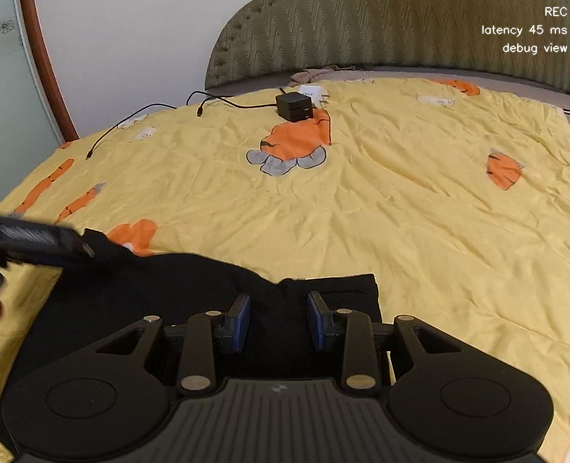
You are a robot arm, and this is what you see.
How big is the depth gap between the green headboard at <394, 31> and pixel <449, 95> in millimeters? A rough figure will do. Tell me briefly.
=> Around 297 mm, I think.
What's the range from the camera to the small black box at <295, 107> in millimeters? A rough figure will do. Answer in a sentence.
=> I'd estimate 424 mm.
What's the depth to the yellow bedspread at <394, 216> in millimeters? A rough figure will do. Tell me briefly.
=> About 223 mm.
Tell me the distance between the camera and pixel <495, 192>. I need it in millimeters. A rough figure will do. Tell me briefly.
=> Estimated at 225 mm.
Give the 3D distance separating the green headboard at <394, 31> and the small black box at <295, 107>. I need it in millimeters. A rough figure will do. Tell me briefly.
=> Somewhere around 691 mm.
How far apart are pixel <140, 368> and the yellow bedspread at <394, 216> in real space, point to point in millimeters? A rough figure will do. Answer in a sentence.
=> The distance is about 215 mm.
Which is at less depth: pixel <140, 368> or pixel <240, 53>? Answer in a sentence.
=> The nearer one is pixel <140, 368>.
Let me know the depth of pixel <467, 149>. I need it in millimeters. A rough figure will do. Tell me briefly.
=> Roughly 288 mm from the viewpoint.
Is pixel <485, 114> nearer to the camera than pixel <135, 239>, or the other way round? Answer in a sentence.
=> Pixel <135, 239> is closest.
